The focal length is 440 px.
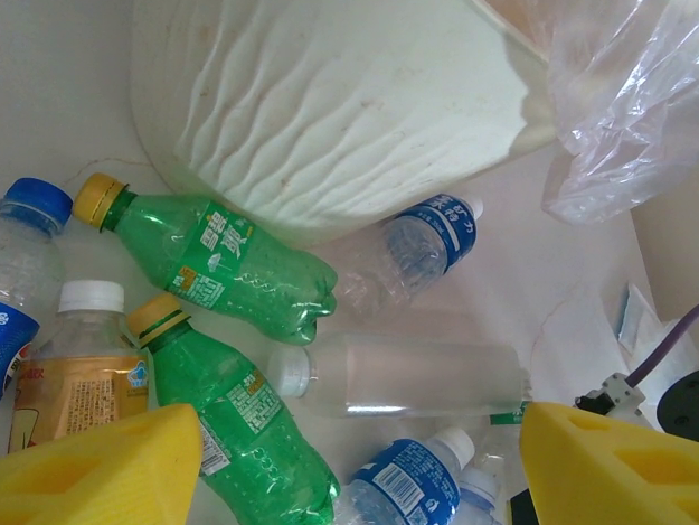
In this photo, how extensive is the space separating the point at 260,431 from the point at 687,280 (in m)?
0.684

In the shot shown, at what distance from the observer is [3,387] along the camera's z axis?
0.672 feet

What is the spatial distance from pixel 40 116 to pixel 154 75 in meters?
0.100

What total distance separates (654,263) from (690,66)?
0.691m

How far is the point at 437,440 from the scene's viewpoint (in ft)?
1.053

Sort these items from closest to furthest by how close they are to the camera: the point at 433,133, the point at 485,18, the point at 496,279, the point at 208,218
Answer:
the point at 485,18, the point at 433,133, the point at 208,218, the point at 496,279

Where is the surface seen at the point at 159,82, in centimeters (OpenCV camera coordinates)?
(-9.9, -9.4, 22.9)

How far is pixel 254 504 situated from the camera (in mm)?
233

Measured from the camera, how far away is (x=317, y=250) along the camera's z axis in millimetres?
350

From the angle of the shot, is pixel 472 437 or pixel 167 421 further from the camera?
pixel 472 437

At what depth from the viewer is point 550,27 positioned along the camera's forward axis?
11.1cm

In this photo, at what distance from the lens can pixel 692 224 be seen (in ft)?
2.095

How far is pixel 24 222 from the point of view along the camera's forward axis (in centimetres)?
22.6

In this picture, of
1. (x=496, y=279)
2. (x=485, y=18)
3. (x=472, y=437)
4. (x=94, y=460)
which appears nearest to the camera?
(x=94, y=460)

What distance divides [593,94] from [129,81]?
0.304 m

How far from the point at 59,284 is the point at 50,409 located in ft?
0.202

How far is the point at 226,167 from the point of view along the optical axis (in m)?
0.238

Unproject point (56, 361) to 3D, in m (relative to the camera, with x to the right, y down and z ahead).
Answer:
(-0.137, 0.046, 0.205)

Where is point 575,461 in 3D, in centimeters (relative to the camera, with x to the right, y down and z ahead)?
(3.7, 3.3, 7.2)

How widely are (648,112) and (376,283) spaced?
0.742 feet

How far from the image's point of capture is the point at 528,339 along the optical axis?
1.508 ft

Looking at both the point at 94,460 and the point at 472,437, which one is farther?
the point at 472,437
